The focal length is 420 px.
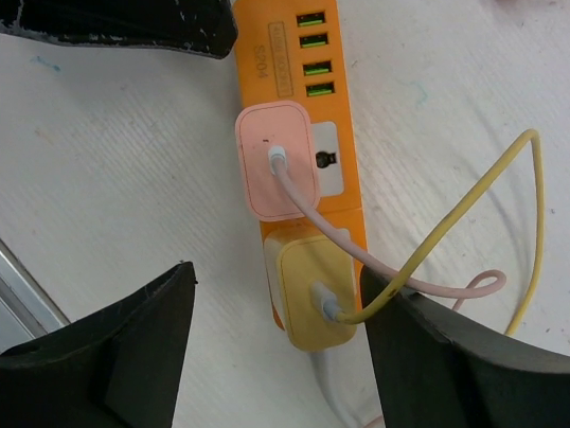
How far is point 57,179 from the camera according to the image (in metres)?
0.23

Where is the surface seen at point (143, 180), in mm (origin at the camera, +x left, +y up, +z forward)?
(76, 18, 224)

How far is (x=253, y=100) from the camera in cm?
19.1

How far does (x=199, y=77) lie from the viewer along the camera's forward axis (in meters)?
0.22

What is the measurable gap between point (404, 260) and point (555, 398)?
0.18m

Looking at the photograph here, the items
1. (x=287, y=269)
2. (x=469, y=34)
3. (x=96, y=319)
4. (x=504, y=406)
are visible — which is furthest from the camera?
(x=469, y=34)

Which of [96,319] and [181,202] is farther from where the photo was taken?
[181,202]

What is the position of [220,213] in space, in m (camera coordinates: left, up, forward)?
(0.035, 0.000, 0.226)

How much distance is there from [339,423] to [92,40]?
0.22 metres

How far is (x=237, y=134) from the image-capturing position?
5.96 inches

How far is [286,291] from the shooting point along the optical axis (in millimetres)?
153

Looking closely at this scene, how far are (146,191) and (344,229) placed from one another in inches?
4.28

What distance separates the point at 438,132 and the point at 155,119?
0.15m

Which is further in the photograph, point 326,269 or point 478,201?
point 478,201

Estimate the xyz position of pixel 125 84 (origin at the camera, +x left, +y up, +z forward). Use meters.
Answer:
(0.084, 0.069, 0.220)

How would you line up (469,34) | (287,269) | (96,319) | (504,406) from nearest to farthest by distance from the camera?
(504,406), (96,319), (287,269), (469,34)

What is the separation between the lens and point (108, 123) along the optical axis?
222 mm

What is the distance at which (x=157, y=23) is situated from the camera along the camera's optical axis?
131mm

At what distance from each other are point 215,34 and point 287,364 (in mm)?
173

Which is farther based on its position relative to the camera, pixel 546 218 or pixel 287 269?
pixel 546 218

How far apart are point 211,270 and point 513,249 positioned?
0.542ft

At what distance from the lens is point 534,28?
21.7cm

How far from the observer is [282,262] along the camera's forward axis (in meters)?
0.15
